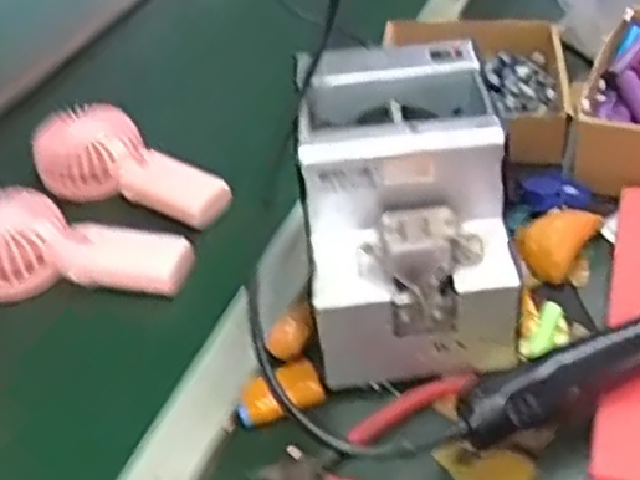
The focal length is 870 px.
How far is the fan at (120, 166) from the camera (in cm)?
73.1
